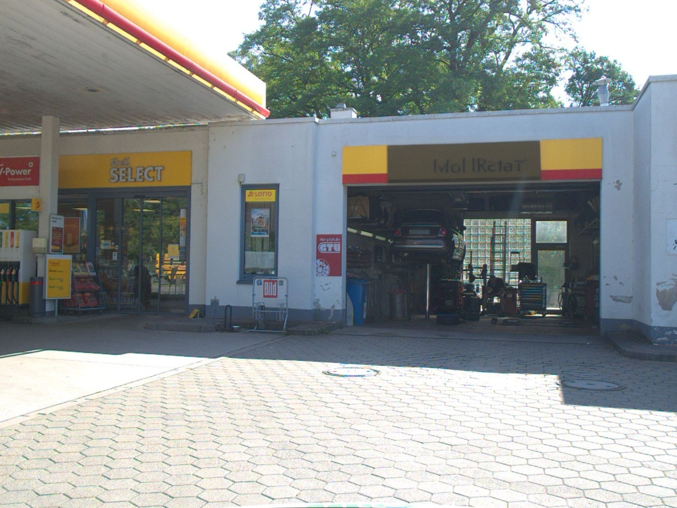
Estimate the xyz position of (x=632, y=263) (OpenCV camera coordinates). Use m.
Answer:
(5.91, 0.18, 13.86)

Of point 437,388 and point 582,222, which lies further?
point 582,222

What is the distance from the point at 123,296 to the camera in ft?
56.0

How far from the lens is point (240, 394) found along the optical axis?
25.2ft

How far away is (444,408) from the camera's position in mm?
7153

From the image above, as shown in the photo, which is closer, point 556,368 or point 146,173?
point 556,368

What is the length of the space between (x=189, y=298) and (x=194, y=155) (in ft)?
10.8

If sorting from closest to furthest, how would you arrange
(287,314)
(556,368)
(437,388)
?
(437,388) < (556,368) < (287,314)

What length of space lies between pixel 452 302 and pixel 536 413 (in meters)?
15.2

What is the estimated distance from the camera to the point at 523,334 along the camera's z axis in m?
14.4

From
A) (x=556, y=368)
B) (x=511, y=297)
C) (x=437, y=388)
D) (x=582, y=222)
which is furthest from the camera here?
(x=511, y=297)

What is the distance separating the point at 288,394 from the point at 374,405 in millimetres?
1084

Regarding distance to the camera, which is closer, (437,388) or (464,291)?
(437,388)

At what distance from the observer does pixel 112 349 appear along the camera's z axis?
11333mm

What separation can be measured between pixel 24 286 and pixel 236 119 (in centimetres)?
626

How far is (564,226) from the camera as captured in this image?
74.4ft

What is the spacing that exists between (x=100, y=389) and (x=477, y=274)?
17226mm

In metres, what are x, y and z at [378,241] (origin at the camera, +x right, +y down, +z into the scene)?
(1.20, -0.36, 20.56)

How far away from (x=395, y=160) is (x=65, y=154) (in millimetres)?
8618

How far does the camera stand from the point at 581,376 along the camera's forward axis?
30.1 ft

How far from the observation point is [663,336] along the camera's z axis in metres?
11.8

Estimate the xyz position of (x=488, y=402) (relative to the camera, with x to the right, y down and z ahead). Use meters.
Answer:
(1.58, 1.49, 7.23)

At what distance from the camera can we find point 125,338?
13.0 metres
